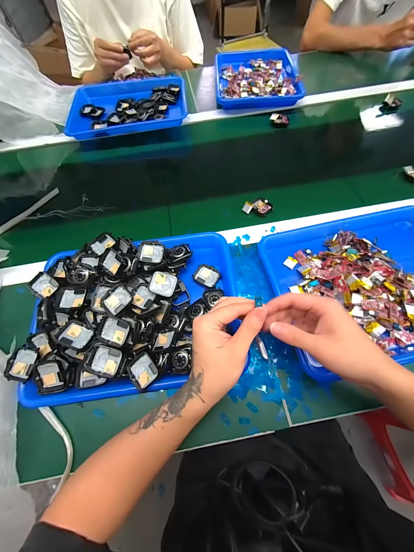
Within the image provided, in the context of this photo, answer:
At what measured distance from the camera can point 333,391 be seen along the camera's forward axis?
0.30 meters

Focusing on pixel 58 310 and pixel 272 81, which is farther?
pixel 272 81

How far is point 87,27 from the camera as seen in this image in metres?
0.66

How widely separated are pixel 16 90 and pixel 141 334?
79.7 cm

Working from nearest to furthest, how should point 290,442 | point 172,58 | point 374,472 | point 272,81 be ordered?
1. point 290,442
2. point 272,81
3. point 172,58
4. point 374,472

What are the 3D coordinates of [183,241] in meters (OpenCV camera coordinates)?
(-0.044, -0.064, 0.393)

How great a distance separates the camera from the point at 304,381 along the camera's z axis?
309 mm

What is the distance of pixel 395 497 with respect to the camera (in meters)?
0.73

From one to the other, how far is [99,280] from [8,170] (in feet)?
1.98

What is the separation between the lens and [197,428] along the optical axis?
289 millimetres

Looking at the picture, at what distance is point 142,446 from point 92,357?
5.24 inches

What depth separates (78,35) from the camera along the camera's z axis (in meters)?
0.67

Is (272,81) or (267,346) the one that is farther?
(272,81)

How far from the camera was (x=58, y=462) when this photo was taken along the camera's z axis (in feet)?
0.98

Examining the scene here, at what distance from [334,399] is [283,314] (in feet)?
0.48

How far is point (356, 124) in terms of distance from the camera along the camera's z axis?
0.94m

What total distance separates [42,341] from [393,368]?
1.476ft

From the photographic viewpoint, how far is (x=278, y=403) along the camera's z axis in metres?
0.30

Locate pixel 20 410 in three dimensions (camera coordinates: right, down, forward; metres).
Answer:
(-0.257, 0.186, 0.289)

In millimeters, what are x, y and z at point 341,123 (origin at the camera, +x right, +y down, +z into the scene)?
(616, -698, 960)

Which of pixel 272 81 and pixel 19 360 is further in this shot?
pixel 272 81

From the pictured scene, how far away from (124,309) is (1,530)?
0.31 metres

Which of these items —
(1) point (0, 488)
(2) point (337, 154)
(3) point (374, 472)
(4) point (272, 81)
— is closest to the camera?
(1) point (0, 488)
